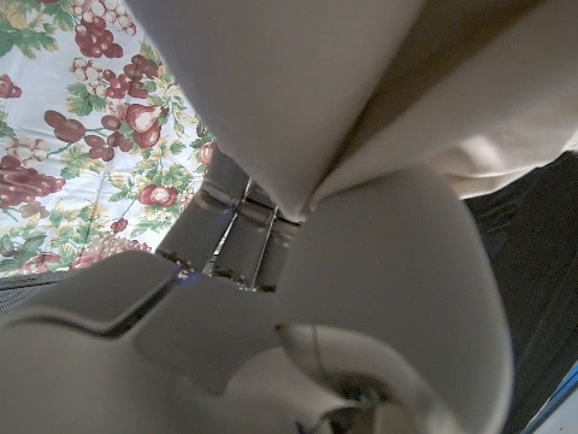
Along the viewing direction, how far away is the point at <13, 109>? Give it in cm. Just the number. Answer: 43.7
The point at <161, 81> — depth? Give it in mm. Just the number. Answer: 550
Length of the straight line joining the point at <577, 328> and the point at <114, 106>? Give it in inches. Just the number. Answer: 88.6
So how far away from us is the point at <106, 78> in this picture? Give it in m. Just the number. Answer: 0.492
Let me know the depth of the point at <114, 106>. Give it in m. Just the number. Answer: 0.520
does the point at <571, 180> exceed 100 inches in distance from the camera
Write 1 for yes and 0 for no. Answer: 0
